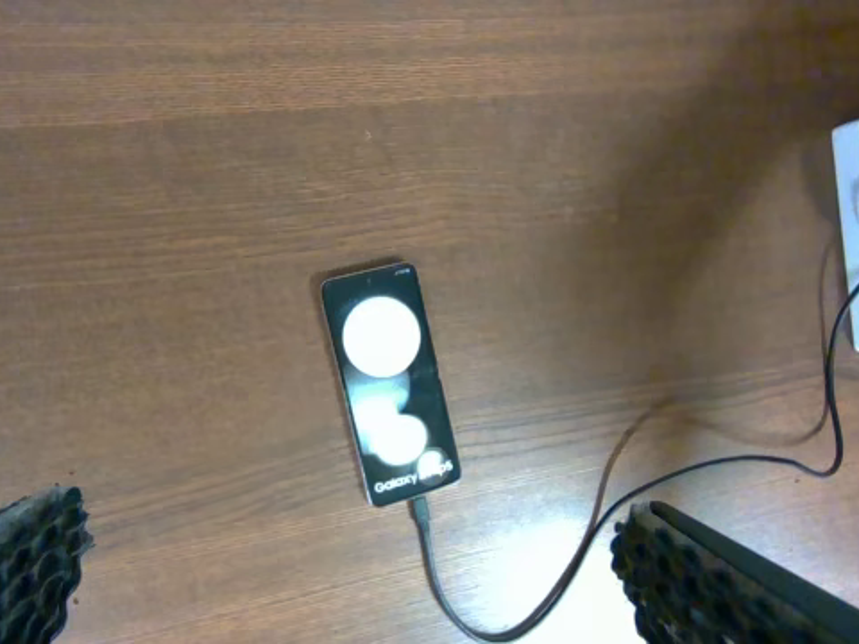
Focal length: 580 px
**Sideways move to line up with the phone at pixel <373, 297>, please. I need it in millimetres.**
Probably 6 mm right.

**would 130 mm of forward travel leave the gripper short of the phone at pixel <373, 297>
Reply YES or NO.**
YES

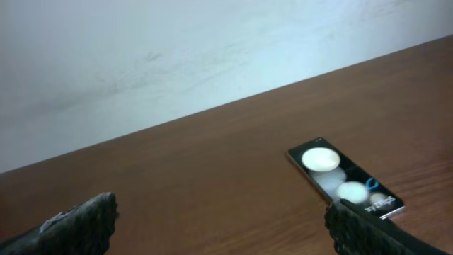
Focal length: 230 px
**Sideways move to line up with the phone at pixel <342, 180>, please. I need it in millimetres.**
Probably 163 mm right.

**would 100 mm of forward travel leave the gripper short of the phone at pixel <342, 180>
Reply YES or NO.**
YES

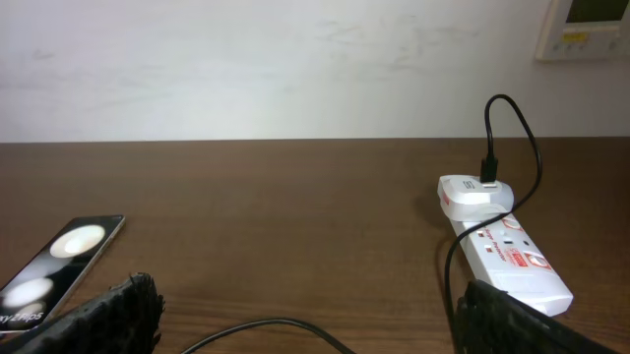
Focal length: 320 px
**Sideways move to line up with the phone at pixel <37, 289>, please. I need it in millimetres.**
Probably 272 mm left.

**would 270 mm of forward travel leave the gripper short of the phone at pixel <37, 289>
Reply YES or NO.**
NO

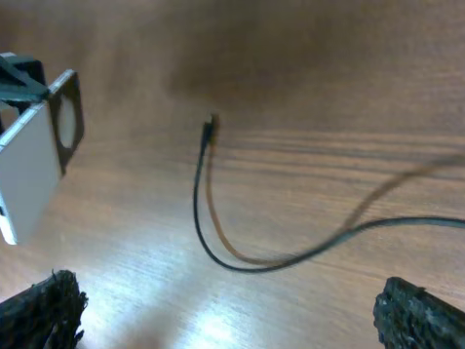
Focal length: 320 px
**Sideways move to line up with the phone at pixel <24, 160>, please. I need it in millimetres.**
Probably 141 mm left.

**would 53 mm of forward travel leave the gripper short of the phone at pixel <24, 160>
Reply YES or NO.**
YES

